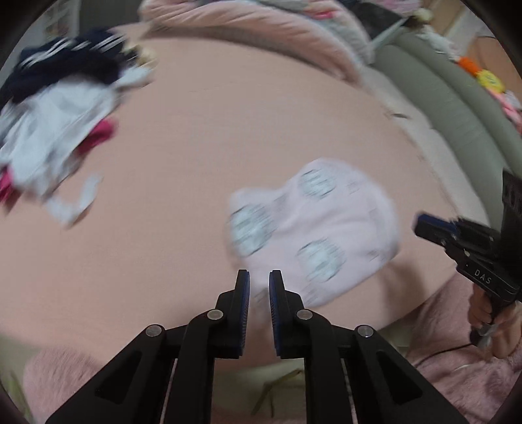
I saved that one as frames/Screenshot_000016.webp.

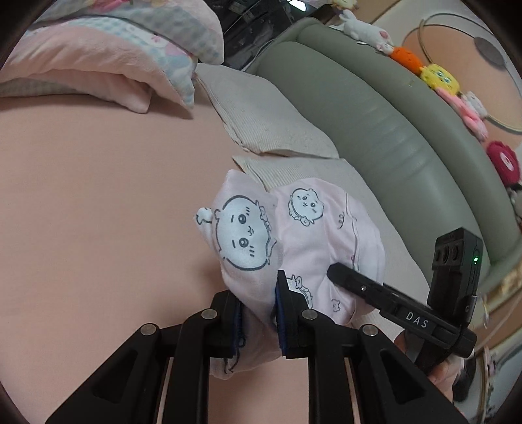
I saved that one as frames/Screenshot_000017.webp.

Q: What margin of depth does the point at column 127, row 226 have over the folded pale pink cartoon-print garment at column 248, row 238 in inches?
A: Looks like 5.0in.
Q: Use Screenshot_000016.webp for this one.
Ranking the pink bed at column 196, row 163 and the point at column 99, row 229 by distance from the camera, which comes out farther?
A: I'd go with the pink bed at column 196, row 163.
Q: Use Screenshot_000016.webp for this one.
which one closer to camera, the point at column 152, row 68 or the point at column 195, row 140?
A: The point at column 195, row 140 is in front.
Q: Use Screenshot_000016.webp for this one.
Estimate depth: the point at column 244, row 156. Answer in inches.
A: It's roughly 10.9in from the lens.
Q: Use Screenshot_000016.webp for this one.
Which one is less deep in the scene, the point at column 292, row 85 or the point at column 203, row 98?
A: The point at column 203, row 98 is closer.
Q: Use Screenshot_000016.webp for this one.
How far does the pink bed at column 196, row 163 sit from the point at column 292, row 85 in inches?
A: It comes to 14.8in.
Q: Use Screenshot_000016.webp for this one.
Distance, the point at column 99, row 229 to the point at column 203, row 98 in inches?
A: Roughly 11.2in.
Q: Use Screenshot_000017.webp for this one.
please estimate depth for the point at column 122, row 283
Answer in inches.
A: About 7.1in from the camera.
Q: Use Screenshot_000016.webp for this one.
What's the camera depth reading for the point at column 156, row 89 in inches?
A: It's about 11.4in away.
